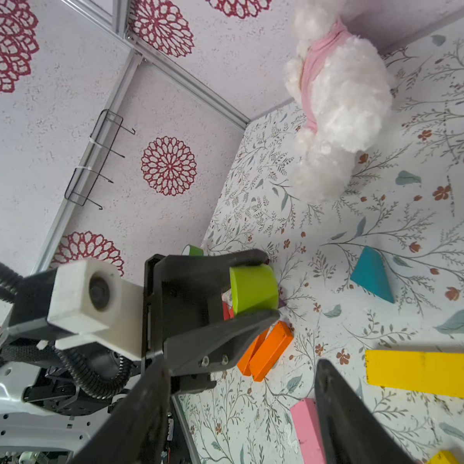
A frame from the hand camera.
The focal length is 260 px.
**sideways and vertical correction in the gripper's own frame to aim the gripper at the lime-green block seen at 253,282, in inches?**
0.3 in to the right / 0.8 in down.

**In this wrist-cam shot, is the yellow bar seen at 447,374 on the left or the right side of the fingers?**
Right.

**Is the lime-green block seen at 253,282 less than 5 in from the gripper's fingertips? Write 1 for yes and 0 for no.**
1

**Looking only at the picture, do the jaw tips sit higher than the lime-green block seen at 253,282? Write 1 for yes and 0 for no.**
0.

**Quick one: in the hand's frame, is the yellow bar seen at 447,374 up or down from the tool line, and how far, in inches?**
4.2 in down.

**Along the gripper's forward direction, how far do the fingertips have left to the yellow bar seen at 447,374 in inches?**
3.0 in.

